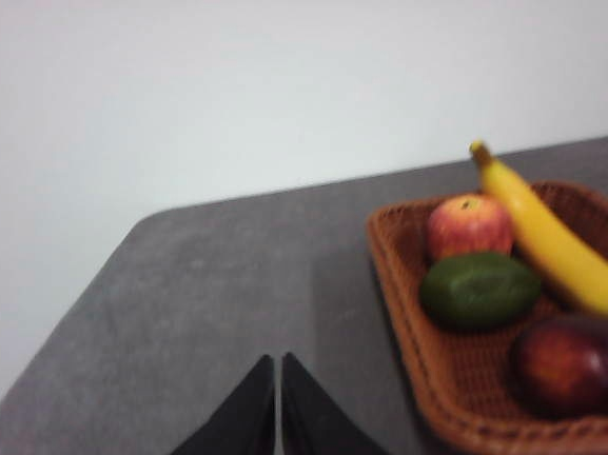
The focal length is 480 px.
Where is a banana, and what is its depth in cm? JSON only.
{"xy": [545, 238], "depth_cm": 37.2}
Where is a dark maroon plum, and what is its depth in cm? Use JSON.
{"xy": [561, 364], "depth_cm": 25.4}
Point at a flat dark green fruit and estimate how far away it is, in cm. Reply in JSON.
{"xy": [478, 292], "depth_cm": 33.1}
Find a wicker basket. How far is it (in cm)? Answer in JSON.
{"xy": [429, 380], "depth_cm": 25.0}
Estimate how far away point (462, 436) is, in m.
0.218
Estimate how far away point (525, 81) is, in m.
0.677
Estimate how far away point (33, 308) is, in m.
0.837
